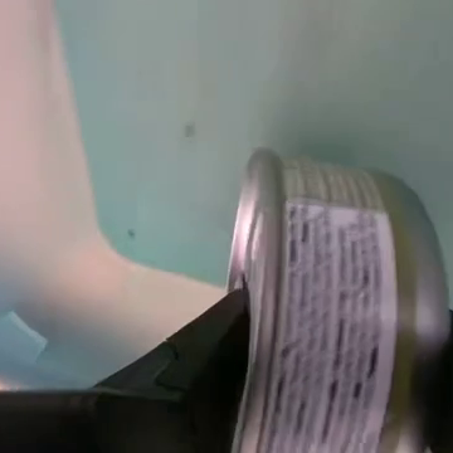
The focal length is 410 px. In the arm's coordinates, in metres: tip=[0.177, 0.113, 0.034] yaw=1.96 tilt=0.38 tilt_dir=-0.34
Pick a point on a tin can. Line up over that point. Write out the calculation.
Tin can: at (337, 313)
Spot straight below the gripper: (341, 218)
Offset right in the image: about 0.007 m
Offset up in the image: about 0.022 m (as if seen from straight overhead; perspective puts the point's pixel below the landing spot)
Image right, in the arm's axes = (cos(yaw), sin(yaw)) = (cos(1.96), sin(1.96)) = (-0.379, 0.925)
Image up, in the arm's axes = (-sin(yaw), cos(yaw)) = (-0.925, -0.379)
Move = offset right * image right + offset up * image up = 0.007 * (-0.379, 0.925) + 0.022 * (-0.925, -0.379) = (-0.023, -0.002) m
Target = tip + move = (0.177, 0.113) + (-0.023, -0.002) = (0.154, 0.111) m
Distance to move = sqrt((-0.023)^2 + (-0.002)^2) = 0.023 m
Lined up to begin with (within 0.02 m)? 0.023 >= 0.02, so no
